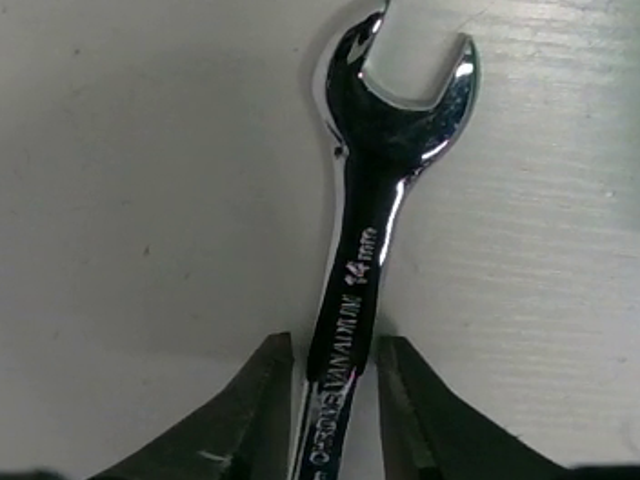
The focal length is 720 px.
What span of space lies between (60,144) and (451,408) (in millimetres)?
88

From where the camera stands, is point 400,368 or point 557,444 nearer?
point 400,368

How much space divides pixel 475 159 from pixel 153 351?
0.078 m

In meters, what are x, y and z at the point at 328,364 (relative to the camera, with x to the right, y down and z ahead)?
(0.002, 0.025, 0.145)

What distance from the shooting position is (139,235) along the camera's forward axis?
143mm

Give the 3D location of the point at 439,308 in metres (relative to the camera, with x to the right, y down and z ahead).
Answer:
(0.024, 0.014, 0.145)

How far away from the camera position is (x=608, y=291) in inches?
5.55

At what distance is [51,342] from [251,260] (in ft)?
0.157

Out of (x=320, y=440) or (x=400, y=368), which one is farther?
(x=320, y=440)

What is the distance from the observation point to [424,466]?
0.081 metres

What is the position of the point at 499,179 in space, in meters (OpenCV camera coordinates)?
(0.034, -0.011, 0.134)

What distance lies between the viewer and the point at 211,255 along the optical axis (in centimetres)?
14.4

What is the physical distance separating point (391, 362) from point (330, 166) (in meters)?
0.038

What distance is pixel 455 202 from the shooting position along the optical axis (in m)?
0.136

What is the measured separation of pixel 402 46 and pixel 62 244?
0.077 m

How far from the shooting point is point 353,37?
12.4 cm

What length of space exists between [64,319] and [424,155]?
0.269ft

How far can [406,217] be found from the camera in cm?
13.8

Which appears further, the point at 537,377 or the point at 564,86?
the point at 537,377

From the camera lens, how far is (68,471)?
166 mm

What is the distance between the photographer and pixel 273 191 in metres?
0.138
